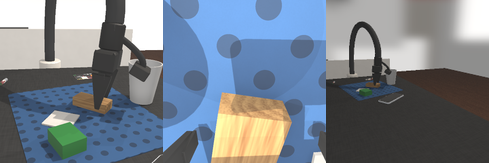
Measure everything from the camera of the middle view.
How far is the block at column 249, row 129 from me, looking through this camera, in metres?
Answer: 0.092 metres.
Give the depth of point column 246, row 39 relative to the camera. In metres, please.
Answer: I'd say 0.093 metres.
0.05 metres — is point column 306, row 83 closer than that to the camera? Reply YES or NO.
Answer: NO
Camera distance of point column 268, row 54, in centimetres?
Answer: Roughly 9.7 centimetres.
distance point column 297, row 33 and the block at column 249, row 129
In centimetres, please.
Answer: I'd say 6.0 centimetres.
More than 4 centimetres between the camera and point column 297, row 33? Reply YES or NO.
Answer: YES
